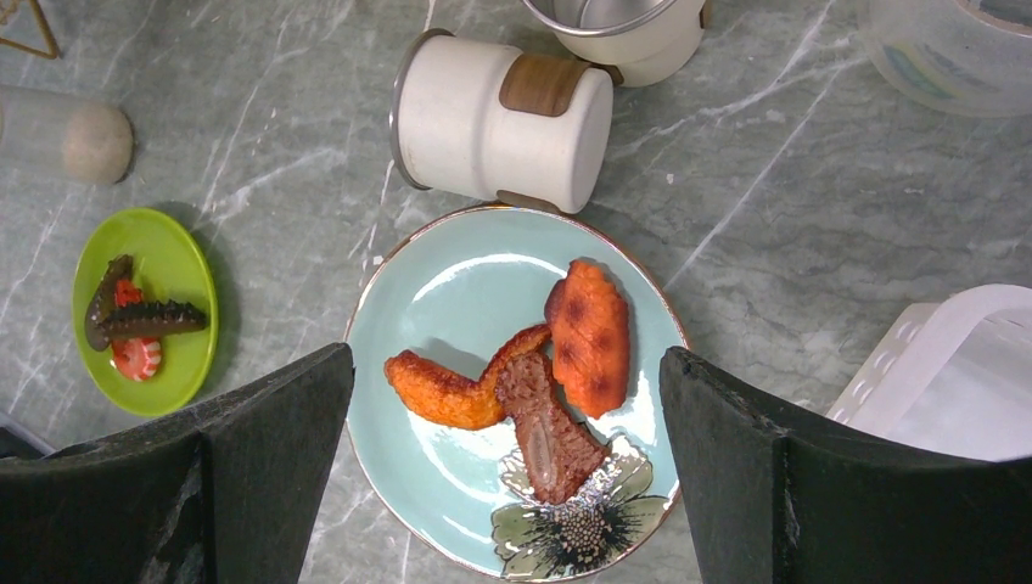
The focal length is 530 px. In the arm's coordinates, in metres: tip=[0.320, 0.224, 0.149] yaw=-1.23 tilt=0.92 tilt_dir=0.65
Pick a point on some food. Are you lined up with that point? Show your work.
Food: pixel (585, 307)
Going straight down, the gripper lands at: (600, 326)
Error right in the picture: about -0.007 m
Error up in the picture: about 0.009 m
Picture right, in the arm's axes = (cos(yaw), sin(yaw)) = (cos(-1.23), sin(-1.23)) = (0.334, -0.942)
Picture up, in the arm's axes = (-sin(yaw), cos(yaw)) = (0.942, 0.334)
Move = error right * picture right + error up * picture up = -0.007 * (0.334, -0.942) + 0.009 * (0.942, 0.334) = (0.006, 0.010) m
Target = tip + move = (0.320, 0.224) + (0.006, 0.010) = (0.326, 0.234) m
Distance to move = sqrt(0.006^2 + 0.010^2) = 0.012 m
Lined up (within 0.02 m)? 0.012 < 0.02, so yes
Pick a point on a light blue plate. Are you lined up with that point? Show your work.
Light blue plate: pixel (456, 291)
Going straight down, the gripper lands at: (600, 326)
Error right in the picture: about -0.086 m
Error up in the picture: about 0.017 m
Picture right, in the arm's axes = (cos(yaw), sin(yaw)) = (cos(-1.23), sin(-1.23)) = (0.334, -0.942)
Picture up, in the arm's axes = (-sin(yaw), cos(yaw)) = (0.942, 0.334)
Move = error right * picture right + error up * picture up = -0.086 * (0.334, -0.942) + 0.017 * (0.942, 0.334) = (-0.013, 0.087) m
Target = tip + move = (0.320, 0.224) + (-0.013, 0.087) = (0.307, 0.311) m
Distance to move = sqrt((-0.013)^2 + 0.087^2) = 0.088 m
Lined up (within 0.02 m)? 0.088 >= 0.02, so no
